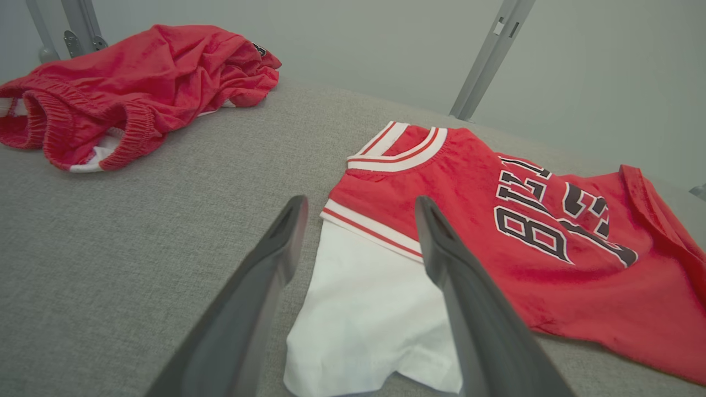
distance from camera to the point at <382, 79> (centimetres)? About 70.1 centimetres
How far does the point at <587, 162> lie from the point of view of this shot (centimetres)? About 40.0 centimetres
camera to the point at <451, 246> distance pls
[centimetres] About 8.3 centimetres
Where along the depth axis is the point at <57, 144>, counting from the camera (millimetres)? About 187 millimetres
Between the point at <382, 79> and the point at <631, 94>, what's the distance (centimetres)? About 70.7 centimetres
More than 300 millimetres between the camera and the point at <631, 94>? Yes
